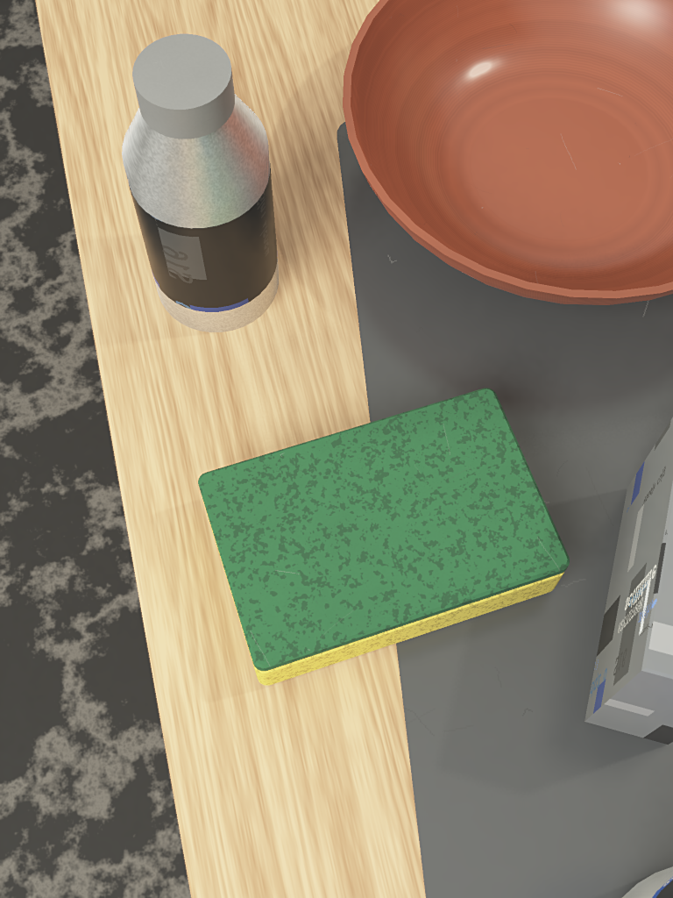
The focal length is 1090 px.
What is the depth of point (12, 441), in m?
1.41
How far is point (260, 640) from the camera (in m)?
0.34
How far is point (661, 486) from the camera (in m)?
0.33
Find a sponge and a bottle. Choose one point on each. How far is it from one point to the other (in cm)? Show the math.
Sponge: pixel (380, 534), depth ≈ 35.9 cm
Bottle: pixel (201, 186), depth ≈ 34.7 cm
Offset in the image plane ≈ 12.6 cm
Depth offset = 35.9 − 34.7 = 1.2 cm
Straight-line distance = √(offset in the image plane² + depth offset²) = √(12.6² + 1.2²) = 12.7 cm
